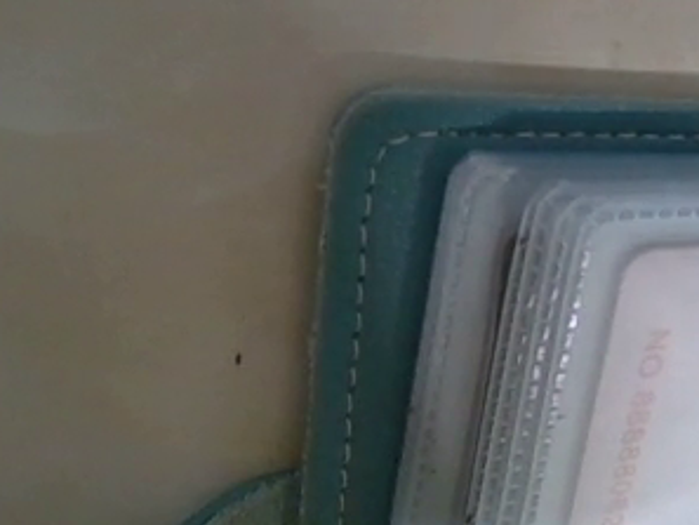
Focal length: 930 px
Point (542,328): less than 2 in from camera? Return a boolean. False
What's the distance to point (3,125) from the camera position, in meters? 0.076 m.
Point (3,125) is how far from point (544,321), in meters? 0.048 m.
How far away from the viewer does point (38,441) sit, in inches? 3.5 in.
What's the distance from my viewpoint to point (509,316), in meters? 0.086 m.
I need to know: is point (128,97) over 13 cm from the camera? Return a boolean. False
